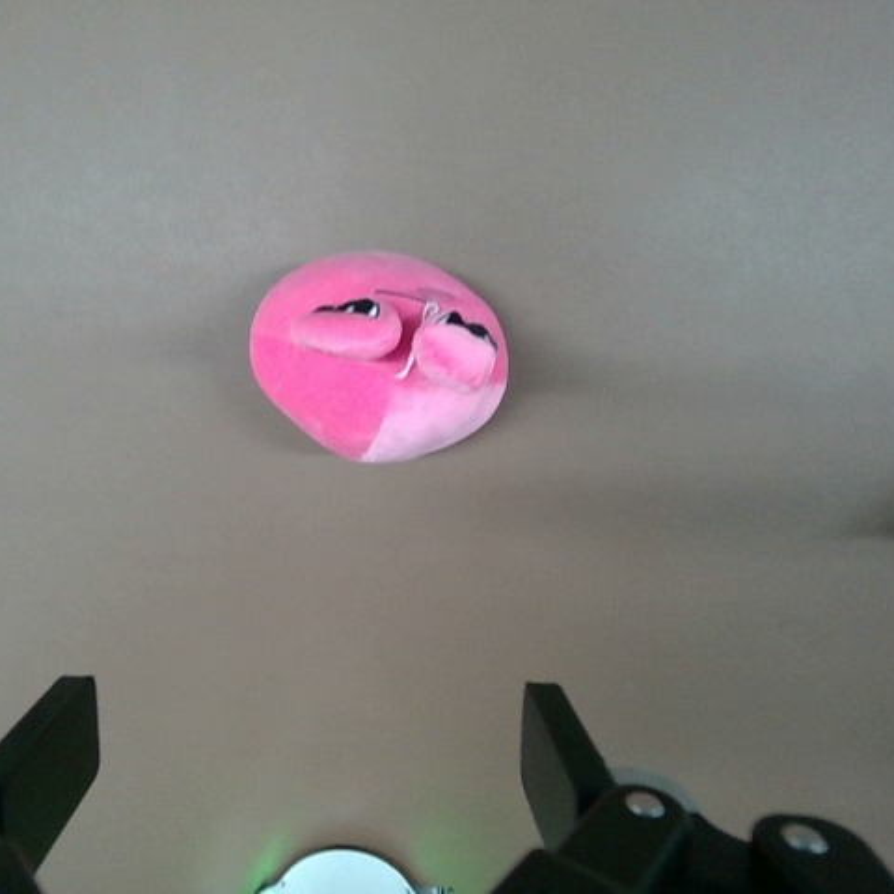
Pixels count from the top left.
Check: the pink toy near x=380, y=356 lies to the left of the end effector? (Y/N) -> N
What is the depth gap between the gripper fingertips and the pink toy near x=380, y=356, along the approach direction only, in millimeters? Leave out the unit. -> 256
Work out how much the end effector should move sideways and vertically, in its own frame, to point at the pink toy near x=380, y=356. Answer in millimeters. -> right by 24, up by 96
